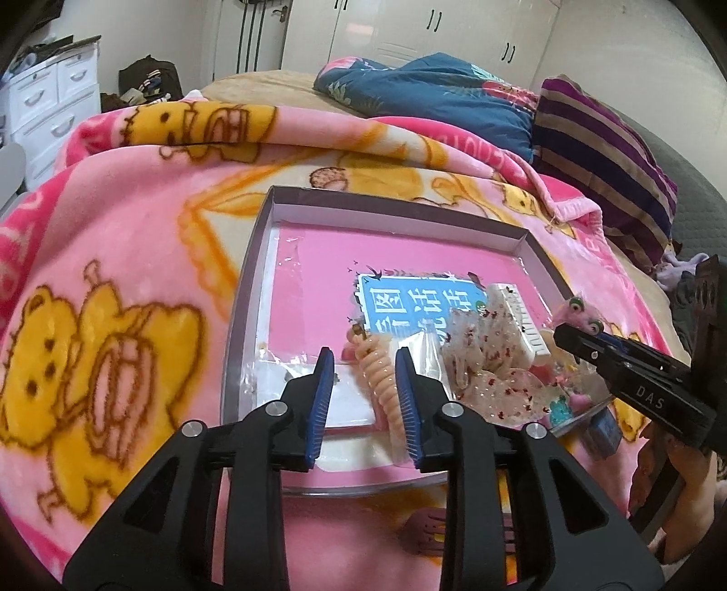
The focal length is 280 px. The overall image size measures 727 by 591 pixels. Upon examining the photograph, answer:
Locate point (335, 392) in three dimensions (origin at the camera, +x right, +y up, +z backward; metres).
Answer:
(-0.016, -0.057, -0.149)

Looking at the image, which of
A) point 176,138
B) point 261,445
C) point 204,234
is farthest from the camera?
point 176,138

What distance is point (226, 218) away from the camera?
235 millimetres

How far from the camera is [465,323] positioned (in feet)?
0.537

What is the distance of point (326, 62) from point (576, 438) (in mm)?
2663

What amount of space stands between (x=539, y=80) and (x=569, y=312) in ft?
10.029

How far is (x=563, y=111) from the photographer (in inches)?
16.73

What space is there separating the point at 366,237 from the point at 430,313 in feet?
0.320

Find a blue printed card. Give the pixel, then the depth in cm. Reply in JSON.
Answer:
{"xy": [409, 300], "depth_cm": 22.0}

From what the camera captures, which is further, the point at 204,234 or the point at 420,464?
the point at 204,234

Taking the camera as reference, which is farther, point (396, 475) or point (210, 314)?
point (210, 314)

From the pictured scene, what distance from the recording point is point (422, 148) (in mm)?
382

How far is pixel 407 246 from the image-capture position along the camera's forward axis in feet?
0.891

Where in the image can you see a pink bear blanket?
[114, 273]

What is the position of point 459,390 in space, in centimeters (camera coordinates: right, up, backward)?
(5.7, -6.0, -15.3)

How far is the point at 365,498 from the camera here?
12.2 cm

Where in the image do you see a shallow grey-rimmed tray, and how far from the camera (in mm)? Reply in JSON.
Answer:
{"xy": [248, 277], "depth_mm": 165}

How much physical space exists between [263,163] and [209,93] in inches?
24.53

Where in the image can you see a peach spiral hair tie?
[384, 382]

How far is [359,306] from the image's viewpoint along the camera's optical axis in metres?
0.207

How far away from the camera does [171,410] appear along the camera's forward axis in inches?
4.92

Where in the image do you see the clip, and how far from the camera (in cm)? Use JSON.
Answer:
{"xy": [586, 318], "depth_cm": 15.6}
